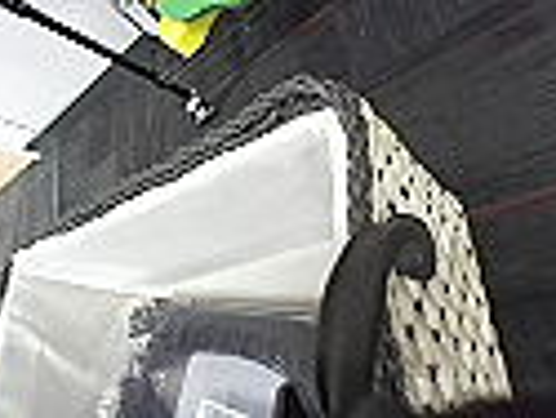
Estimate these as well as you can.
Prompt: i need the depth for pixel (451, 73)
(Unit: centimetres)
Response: approx. 79.3 centimetres

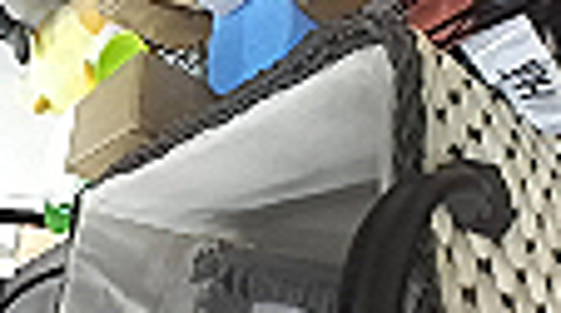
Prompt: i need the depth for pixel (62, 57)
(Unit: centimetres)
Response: approx. 69.5 centimetres

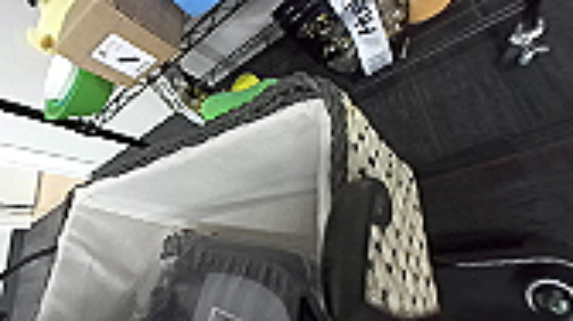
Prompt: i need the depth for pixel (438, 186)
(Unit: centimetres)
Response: approx. 67.2 centimetres

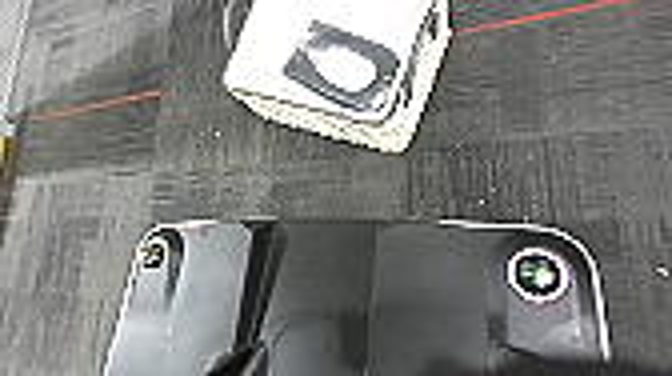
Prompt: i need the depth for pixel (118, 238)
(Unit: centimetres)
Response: approx. 98.6 centimetres

